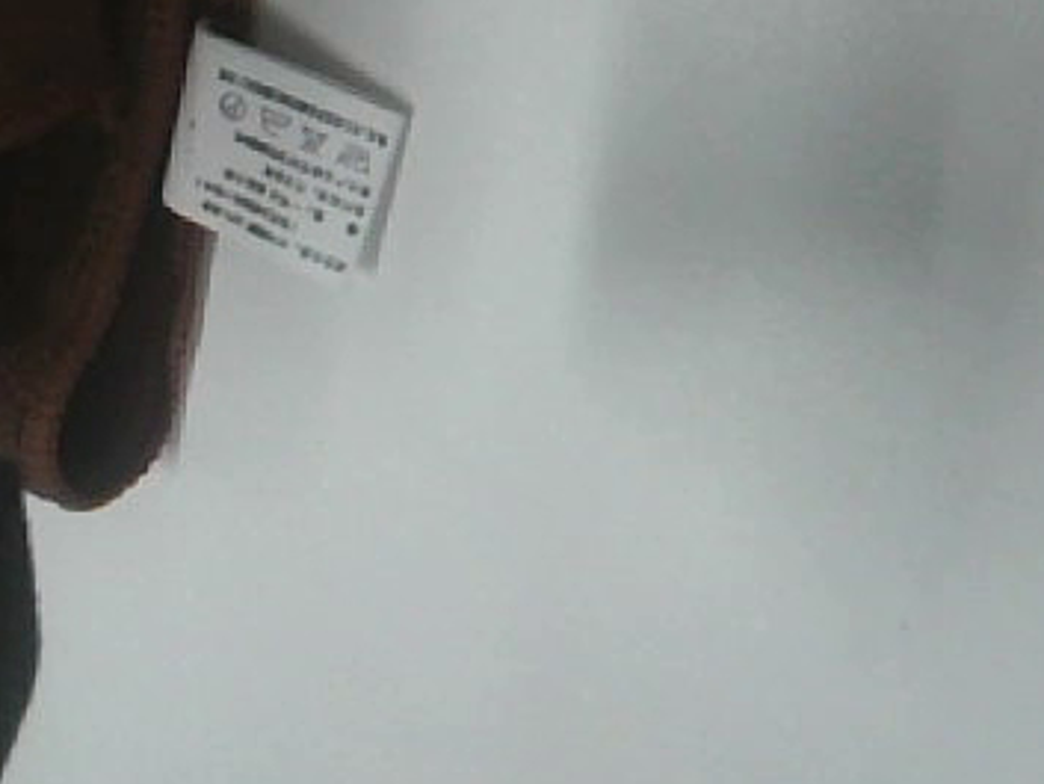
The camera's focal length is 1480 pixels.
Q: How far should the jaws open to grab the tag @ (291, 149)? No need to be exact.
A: 30 mm
